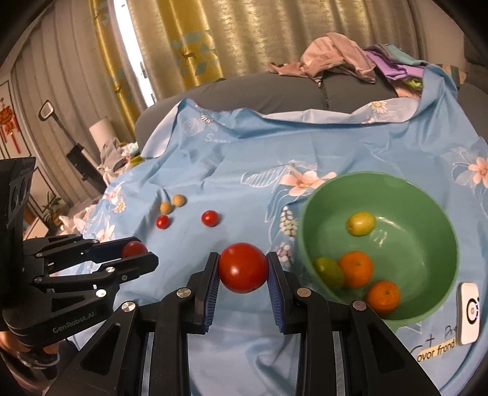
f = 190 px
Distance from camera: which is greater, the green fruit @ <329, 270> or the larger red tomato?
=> the green fruit
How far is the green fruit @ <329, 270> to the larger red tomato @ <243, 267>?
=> 118 mm
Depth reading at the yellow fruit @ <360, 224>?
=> 223 mm
